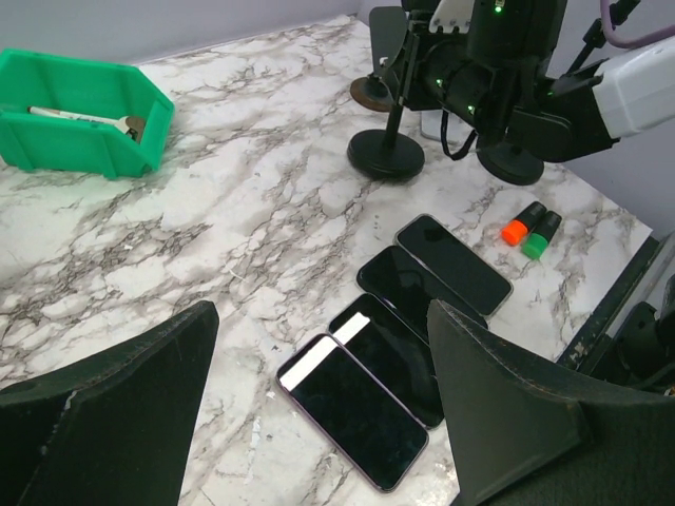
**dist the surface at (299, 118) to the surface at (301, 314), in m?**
~0.334 metres

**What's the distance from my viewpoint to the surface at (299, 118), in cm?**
Close to 63.0 centimetres.

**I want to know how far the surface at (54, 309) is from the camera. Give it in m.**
Approximately 0.387 metres.

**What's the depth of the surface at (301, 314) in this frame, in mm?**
Depth: 438 millimetres.

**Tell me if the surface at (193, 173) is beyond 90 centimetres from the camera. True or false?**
false

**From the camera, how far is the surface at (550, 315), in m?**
Roughly 0.506 metres from the viewpoint.

